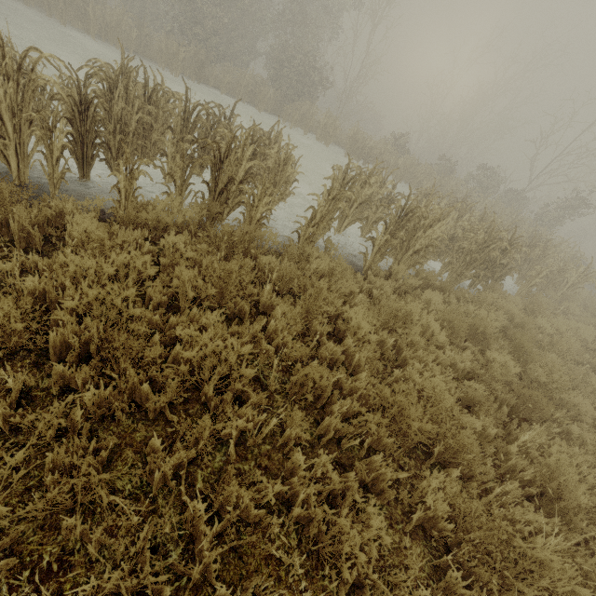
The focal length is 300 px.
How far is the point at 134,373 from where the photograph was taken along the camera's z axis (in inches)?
100

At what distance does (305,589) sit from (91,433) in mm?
2071

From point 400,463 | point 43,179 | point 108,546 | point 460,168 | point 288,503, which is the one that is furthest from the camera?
point 460,168

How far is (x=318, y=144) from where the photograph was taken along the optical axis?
1978 cm

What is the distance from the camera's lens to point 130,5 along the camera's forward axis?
67.8 ft

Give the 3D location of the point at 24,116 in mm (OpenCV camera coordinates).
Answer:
(-3808, -2524, 4152)

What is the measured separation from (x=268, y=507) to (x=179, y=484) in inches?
30.6

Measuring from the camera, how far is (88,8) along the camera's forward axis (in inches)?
600

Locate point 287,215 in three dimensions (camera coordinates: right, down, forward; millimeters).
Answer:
(-291, -2236, 8086)

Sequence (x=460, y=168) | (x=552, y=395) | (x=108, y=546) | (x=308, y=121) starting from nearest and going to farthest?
(x=108, y=546) → (x=552, y=395) → (x=308, y=121) → (x=460, y=168)

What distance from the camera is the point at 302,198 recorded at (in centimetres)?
987

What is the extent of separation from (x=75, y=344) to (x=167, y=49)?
21278 mm

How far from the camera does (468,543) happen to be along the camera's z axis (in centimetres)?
275

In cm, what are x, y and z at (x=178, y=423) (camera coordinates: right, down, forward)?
(-112, 117, 278)

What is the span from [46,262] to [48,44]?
1488 cm

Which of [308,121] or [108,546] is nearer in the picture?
[108,546]

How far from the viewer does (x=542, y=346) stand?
6.78m

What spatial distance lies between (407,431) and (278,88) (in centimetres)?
2450

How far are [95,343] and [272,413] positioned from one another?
1891 mm

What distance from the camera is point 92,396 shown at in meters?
2.57

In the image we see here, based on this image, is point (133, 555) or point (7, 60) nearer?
point (133, 555)

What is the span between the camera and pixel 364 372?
370 centimetres

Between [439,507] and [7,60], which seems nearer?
[439,507]
